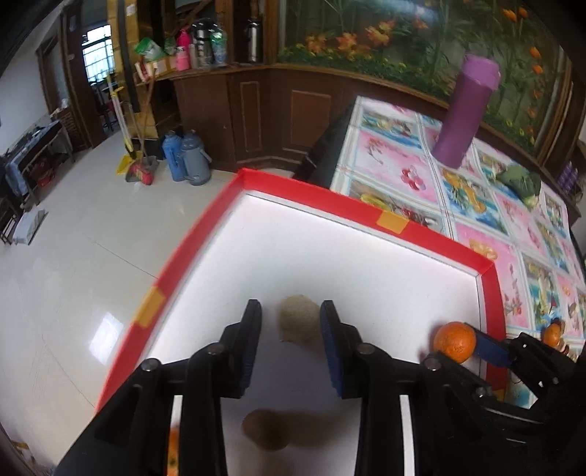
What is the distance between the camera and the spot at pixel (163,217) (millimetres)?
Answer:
1199mm
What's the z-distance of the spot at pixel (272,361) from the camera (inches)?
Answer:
4.7in
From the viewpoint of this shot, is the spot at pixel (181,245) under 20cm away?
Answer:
yes
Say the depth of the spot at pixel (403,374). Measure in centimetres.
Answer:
6.4cm
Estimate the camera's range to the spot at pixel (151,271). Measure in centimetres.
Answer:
98.9cm
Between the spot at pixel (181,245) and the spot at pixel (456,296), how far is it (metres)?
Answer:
0.218m
